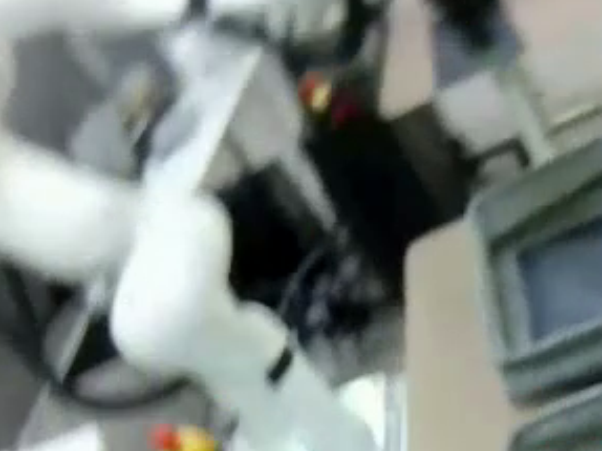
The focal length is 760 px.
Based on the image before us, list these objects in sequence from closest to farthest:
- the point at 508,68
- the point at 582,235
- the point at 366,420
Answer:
the point at 582,235 → the point at 366,420 → the point at 508,68

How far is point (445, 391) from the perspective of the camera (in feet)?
2.531

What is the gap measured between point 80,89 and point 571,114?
10.945ft

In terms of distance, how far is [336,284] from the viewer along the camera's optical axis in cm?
290.1

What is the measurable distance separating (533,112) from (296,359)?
4.225 feet

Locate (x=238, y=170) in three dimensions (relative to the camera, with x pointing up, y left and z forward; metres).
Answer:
(0.229, 0.263, 3.213)

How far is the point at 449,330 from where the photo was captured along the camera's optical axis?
849 millimetres

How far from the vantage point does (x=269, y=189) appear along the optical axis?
2836mm

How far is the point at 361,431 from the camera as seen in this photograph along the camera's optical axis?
0.960m

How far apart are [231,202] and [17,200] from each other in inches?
80.81

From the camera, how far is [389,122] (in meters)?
1.888

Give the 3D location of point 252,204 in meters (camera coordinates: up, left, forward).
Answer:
(0.080, 0.181, 2.882)

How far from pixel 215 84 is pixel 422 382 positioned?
2.260 metres

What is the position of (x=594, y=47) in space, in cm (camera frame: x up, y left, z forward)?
(84.8, -130.9, 330.3)

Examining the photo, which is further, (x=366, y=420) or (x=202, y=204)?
(x=366, y=420)

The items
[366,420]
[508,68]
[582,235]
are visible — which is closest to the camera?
[582,235]

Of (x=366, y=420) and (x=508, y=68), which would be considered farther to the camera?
(x=508, y=68)

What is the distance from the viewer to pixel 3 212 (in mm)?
834

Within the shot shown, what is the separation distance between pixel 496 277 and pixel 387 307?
1808mm

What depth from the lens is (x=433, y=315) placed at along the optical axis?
891 millimetres

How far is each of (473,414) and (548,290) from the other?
167mm

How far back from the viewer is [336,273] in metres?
2.956

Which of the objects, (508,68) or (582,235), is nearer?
(582,235)
